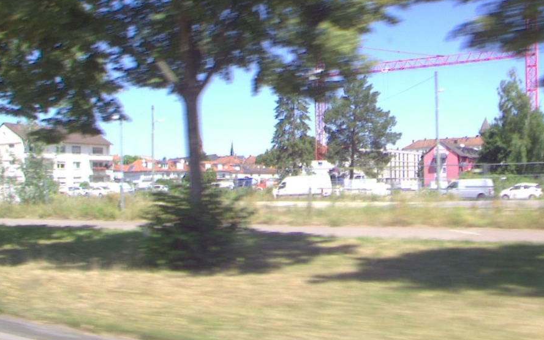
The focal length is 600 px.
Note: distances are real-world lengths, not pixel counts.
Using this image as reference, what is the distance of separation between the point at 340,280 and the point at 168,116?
545 centimetres

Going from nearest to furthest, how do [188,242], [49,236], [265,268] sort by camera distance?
[265,268]
[188,242]
[49,236]

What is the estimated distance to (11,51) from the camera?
1386 centimetres

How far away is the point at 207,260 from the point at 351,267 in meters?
3.13

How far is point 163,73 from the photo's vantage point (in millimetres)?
12828

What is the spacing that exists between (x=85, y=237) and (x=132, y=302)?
12245 millimetres

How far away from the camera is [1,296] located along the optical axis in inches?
341

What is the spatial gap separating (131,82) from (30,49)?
7.19 feet

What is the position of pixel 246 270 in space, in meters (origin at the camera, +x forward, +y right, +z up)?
(11.36, -0.45, -1.82)

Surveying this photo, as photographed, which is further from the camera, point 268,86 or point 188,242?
point 268,86

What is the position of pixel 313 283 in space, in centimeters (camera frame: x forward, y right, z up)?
(905, 65, -166)

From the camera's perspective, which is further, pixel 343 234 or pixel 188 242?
pixel 343 234

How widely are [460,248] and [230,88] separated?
270 inches

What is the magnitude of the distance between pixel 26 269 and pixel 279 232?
9043mm

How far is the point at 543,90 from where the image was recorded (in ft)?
26.9

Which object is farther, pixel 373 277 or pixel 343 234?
pixel 343 234

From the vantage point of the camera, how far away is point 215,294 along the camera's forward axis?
8272 mm

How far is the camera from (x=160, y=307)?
289 inches

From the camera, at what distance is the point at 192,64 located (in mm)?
13588

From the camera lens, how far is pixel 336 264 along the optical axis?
1176 centimetres

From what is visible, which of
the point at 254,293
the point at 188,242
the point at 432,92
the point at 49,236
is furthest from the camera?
the point at 432,92

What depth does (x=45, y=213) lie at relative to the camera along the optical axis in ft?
102

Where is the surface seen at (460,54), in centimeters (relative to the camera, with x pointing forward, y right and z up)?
(778, 249, 147)
